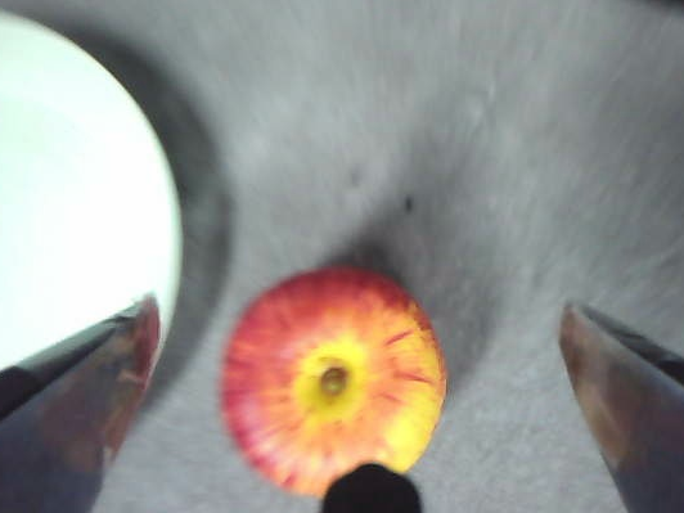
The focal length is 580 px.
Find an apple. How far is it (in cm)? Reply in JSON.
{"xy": [333, 378], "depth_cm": 17.2}
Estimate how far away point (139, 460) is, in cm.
23.6
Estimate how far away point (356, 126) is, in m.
0.243
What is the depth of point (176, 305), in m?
0.242
